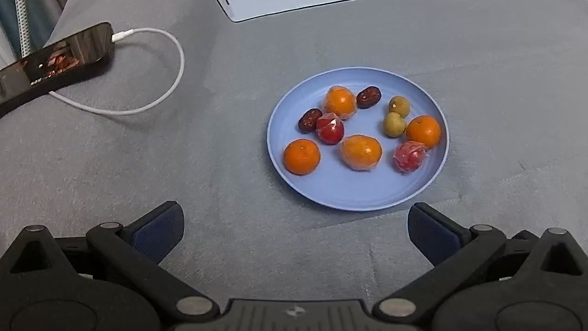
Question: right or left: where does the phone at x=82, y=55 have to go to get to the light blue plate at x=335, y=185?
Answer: Right

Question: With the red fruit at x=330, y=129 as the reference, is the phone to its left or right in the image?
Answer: Left

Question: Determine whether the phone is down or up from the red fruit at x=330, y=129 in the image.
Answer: Up

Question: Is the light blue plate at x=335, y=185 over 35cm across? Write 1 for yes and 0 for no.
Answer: 0

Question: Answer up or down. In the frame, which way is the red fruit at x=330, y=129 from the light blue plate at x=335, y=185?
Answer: Up

